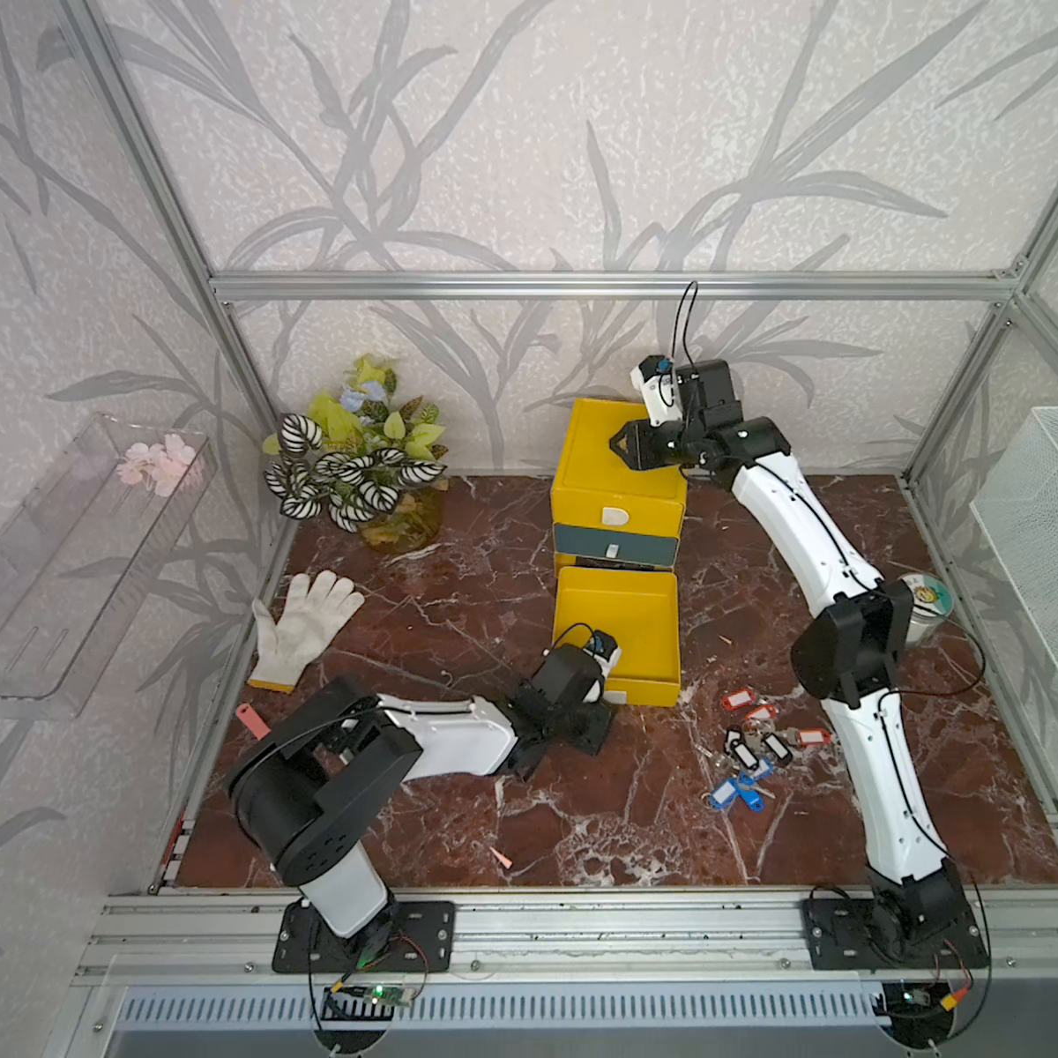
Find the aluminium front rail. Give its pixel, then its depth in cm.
(1033, 937), 76.4 cm
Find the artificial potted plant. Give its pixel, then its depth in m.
(367, 458), 0.881 m
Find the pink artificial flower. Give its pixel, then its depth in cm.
(163, 465), 78.3 cm
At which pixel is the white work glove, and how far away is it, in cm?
(316, 608), 103.4 cm
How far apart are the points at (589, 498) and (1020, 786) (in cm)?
69.1
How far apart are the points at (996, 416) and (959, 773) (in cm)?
56.3
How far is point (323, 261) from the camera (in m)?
0.948
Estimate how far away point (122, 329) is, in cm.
81.0
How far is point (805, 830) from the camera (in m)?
0.829
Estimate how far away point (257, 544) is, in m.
1.148
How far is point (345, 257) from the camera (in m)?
0.945
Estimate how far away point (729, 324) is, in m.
1.041
